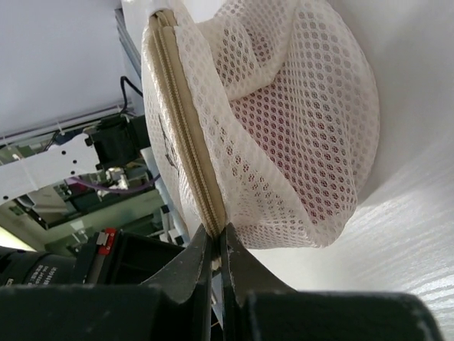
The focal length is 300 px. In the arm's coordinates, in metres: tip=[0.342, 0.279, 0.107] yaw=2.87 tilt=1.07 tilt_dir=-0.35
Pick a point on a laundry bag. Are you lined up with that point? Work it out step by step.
Laundry bag: at (287, 130)
Going straight down, the gripper lands at: (298, 192)
Offset right in the picture ≈ -0.024 m
Offset up in the picture ≈ 0.023 m
Picture right, in the arm's axes = (cos(yaw), sin(yaw)) = (cos(2.87), sin(2.87)) = (-0.963, 0.268)
Picture up, in the arm's axes = (-sin(yaw), cos(yaw)) = (-0.268, -0.963)
Move = offset right × picture right + offset up × picture up = -0.024 × (-0.963, 0.268) + 0.023 × (-0.268, -0.963) = (0.017, -0.029) m
Target = tip + move = (0.342, 0.279) + (0.017, -0.029) = (0.359, 0.250) m
Length of the move = √(0.017² + (-0.029)²) = 0.034 m
Lined up (within 0.02 m)? 0.034 ≥ 0.02, so no
